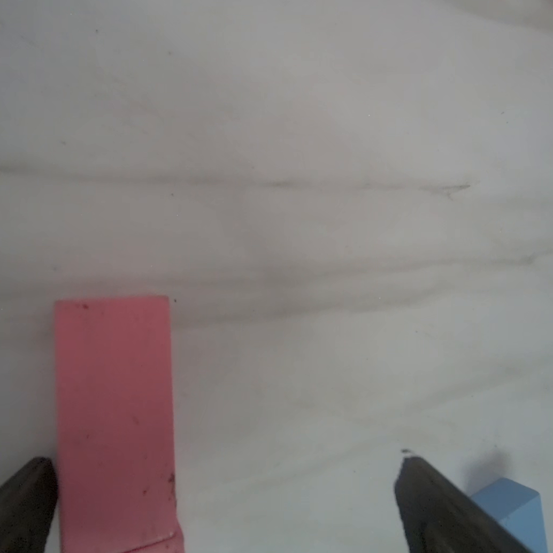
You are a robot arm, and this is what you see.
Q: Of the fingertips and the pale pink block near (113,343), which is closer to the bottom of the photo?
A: the fingertips
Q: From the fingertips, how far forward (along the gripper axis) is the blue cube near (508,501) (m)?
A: 0.033 meters
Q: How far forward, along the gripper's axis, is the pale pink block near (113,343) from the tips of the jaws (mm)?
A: 12 millimeters
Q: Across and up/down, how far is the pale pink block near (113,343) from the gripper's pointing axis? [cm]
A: left by 2.9 centimeters and up by 3.3 centimeters
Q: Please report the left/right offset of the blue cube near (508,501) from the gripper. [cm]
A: right by 11.9 centimeters
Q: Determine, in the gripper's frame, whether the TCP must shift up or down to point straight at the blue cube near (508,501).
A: down
